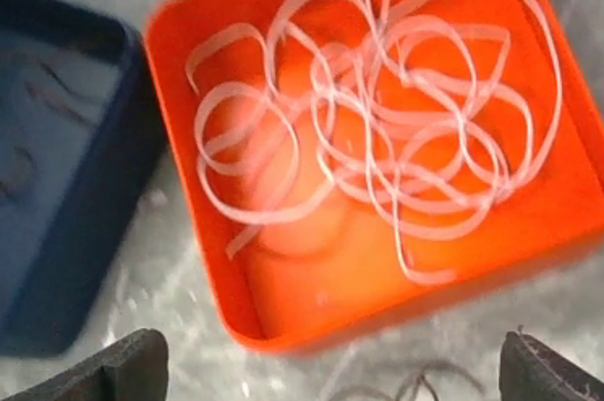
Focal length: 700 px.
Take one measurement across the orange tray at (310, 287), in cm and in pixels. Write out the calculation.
True size ≈ 18.5 cm
Edge pixels: (185, 189), (567, 45)
Size in the image = √((567 - 185)² + (189 - 45)²) = 408 px
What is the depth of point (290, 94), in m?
0.38
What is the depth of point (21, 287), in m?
0.33
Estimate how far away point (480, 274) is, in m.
0.29
